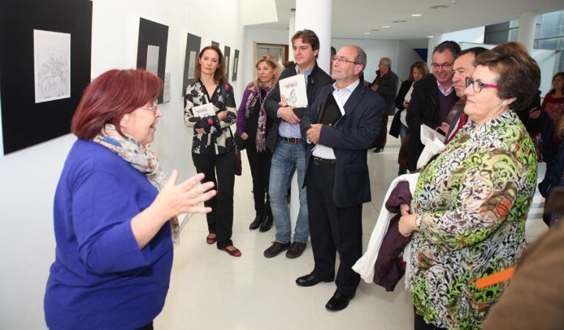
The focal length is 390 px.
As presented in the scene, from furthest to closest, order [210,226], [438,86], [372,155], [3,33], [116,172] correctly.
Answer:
1. [372,155]
2. [210,226]
3. [438,86]
4. [3,33]
5. [116,172]

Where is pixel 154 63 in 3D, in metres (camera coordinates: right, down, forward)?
(-1.28, -1.03, 3.94)

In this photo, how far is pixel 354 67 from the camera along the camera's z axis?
9.59ft

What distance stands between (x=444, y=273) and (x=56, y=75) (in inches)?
89.8

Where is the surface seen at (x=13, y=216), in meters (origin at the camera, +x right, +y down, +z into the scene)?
(-1.35, 0.26, 1.96)

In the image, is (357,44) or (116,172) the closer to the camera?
(116,172)

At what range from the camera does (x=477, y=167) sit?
164 centimetres

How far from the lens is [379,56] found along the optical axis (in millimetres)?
22797

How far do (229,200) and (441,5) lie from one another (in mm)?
8447

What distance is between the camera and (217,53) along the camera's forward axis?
3.82m

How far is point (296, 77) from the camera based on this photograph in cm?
348

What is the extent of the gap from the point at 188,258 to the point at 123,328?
248 cm

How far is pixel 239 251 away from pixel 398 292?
161 centimetres

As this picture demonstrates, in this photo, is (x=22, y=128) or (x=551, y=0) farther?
(x=551, y=0)

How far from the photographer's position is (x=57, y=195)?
1.45m

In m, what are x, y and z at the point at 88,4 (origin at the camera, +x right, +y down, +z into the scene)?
(-1.21, -1.00, 2.44)

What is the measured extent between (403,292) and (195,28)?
4.48 metres

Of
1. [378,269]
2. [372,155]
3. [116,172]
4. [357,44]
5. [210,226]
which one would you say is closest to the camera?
[116,172]

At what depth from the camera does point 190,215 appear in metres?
5.02

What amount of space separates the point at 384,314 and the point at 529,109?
223 centimetres

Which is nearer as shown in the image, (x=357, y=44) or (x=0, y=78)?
(x=0, y=78)

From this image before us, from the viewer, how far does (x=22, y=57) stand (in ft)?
6.15

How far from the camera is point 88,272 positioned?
57.3 inches
